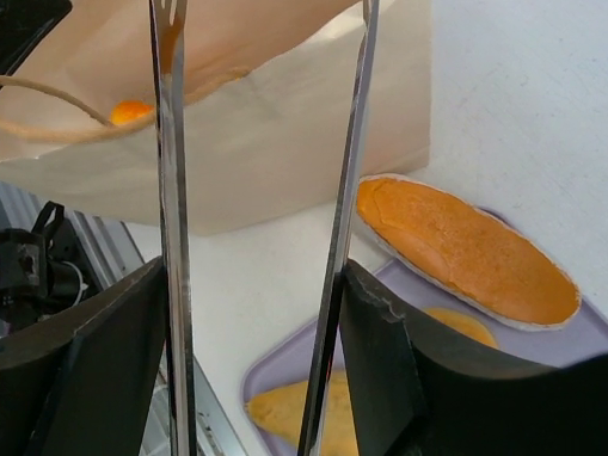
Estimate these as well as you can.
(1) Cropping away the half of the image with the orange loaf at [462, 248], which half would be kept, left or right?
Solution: Left.
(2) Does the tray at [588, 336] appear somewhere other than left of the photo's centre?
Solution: Yes.
